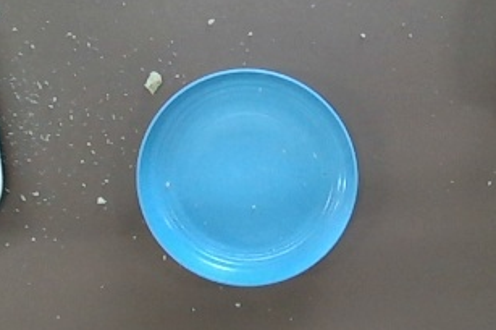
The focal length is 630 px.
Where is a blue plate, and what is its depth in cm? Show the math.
Pixel: (246, 167)
Opposite edges: (138, 177), (357, 177)
Apparent size = 357 - 138 = 219 px
Actual size ≈ 19.7 cm
Depth = focal length * actual size / apparent size = 630 * 19.7 / 219 = 56.7 cm
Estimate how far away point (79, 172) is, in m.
0.58
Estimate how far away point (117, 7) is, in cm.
55.8
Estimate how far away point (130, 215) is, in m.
0.59
